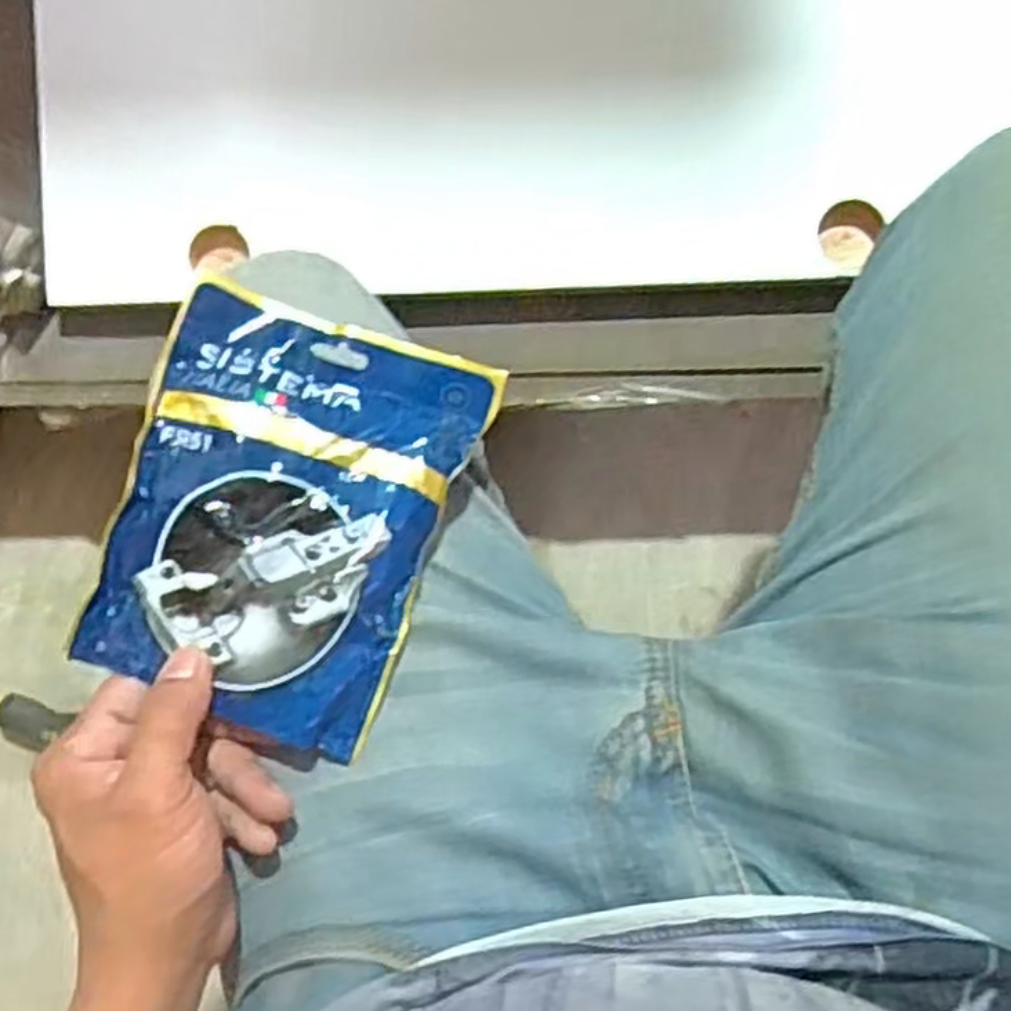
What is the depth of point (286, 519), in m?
0.390
